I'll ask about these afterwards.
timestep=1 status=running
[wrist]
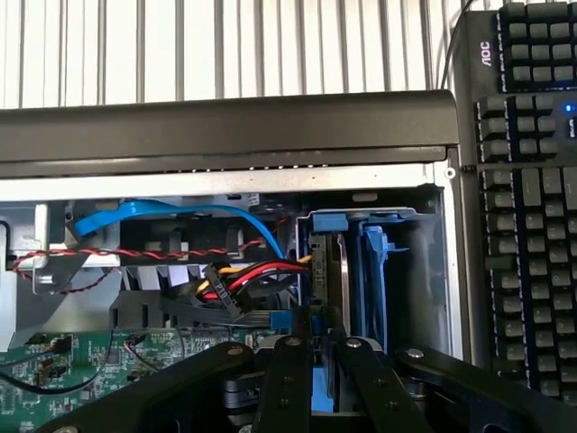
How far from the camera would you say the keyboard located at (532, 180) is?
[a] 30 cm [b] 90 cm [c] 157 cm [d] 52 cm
[a] 30 cm

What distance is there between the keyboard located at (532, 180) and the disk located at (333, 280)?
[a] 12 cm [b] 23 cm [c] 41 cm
[b] 23 cm

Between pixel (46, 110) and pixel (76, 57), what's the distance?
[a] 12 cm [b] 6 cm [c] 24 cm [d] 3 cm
[c] 24 cm

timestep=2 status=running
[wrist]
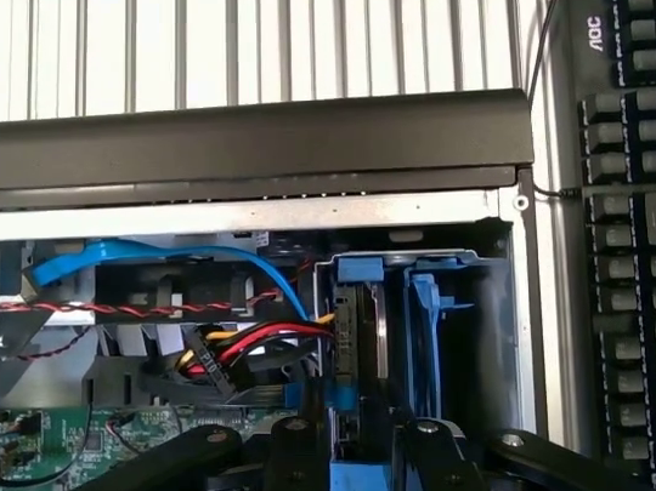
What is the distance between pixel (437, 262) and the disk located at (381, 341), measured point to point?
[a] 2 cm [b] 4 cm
[b] 4 cm

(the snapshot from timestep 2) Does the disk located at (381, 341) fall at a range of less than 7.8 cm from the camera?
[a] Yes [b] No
[b] No

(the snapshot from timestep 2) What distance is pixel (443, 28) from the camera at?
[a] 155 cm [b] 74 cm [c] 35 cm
[c] 35 cm

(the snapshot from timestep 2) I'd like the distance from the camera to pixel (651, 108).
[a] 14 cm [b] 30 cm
[b] 30 cm

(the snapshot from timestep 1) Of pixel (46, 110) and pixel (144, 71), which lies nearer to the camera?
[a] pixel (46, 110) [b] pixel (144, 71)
[a] pixel (46, 110)

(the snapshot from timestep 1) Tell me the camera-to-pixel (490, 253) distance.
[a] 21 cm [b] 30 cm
[b] 30 cm

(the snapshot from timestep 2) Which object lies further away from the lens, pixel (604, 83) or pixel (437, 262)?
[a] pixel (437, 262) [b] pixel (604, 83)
[b] pixel (604, 83)

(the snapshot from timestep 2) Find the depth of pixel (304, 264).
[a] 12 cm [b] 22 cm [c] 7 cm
[b] 22 cm

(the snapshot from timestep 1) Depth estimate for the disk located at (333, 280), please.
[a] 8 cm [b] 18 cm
[b] 18 cm

